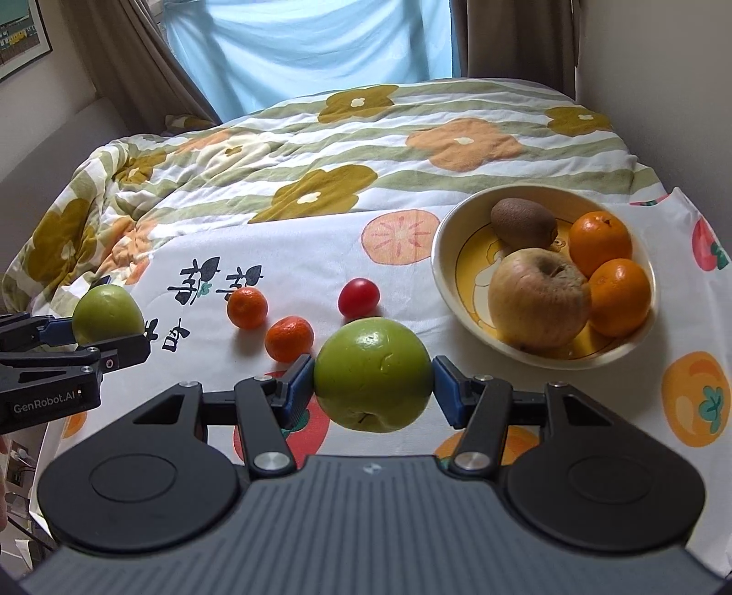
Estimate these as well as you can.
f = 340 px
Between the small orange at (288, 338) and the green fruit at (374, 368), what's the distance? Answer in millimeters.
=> 142 millimeters
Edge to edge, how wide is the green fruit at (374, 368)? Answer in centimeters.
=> 4.6 centimeters
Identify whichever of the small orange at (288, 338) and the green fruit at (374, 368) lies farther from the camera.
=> the small orange
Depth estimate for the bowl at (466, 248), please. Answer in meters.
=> 0.300 meters
